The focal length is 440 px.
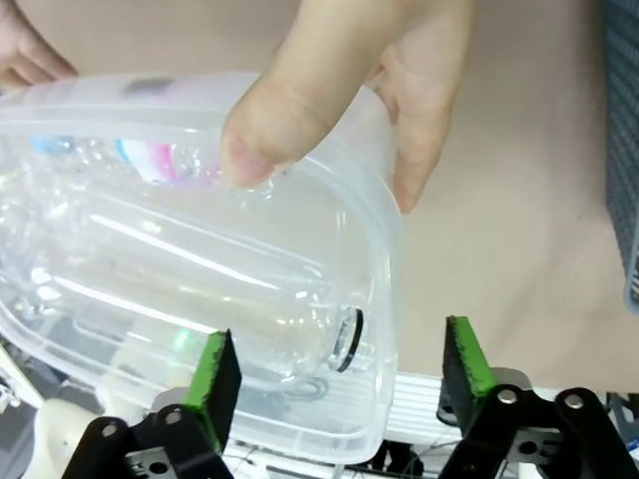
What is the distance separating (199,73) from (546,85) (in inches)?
12.74

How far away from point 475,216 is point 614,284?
0.189 metres

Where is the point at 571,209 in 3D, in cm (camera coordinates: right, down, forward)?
(24.6, -3.0, 38.1)

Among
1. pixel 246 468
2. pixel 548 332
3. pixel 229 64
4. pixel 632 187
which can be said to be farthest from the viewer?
pixel 246 468

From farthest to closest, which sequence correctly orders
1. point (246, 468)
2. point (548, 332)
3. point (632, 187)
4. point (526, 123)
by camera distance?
point (246, 468) → point (548, 332) → point (526, 123) → point (632, 187)

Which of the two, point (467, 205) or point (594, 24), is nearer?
point (594, 24)

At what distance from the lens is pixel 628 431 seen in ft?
4.366

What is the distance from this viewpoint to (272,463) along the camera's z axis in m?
1.063

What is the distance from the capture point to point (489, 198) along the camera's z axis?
40.3cm

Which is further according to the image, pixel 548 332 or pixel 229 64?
pixel 548 332

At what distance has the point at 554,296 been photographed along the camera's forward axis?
0.449 meters

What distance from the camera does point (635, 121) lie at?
235 mm

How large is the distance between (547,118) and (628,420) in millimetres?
1710

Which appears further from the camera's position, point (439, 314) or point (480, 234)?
point (439, 314)

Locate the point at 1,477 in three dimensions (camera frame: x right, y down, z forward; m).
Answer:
(-2.731, 2.026, 2.646)

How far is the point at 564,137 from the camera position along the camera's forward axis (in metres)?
0.341

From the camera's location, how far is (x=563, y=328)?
0.472 meters

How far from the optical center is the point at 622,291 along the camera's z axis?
1.362 ft

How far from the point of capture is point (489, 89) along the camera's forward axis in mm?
339

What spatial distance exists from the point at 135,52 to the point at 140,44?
0.043ft

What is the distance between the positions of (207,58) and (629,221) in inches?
15.65

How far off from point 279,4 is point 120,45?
0.622ft

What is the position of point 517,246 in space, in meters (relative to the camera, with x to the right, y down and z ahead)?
(0.205, 0.007, 0.425)
